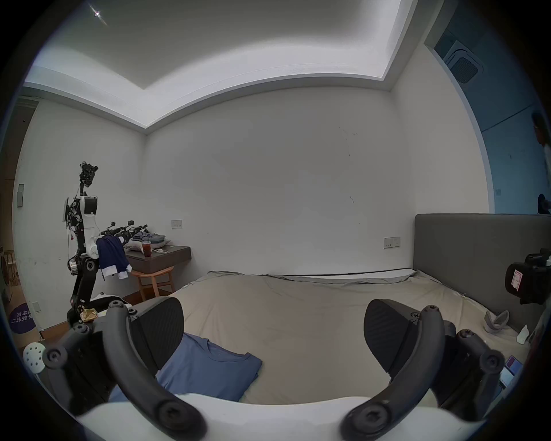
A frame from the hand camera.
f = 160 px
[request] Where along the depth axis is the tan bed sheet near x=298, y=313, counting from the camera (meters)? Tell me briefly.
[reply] Measured from the camera, the tan bed sheet near x=298, y=313 is 0.8 m away.
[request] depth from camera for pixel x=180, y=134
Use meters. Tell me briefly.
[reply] Looking through the camera, pixel x=180, y=134 is about 1.6 m away.
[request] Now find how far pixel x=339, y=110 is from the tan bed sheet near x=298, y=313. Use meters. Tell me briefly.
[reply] A string stretched from the tan bed sheet near x=298, y=313 to pixel x=339, y=110 would measure 1.7 m.
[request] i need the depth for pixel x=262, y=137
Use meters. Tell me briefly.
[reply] Pixel x=262, y=137 lies at roughly 1.4 m from the camera.
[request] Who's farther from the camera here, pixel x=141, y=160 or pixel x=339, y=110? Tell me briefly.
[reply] Comparing how far pixel x=141, y=160 and pixel x=339, y=110 are from the camera, the farther is pixel x=141, y=160.
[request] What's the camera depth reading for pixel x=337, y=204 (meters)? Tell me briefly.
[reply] The depth of pixel x=337, y=204 is 1.3 m.
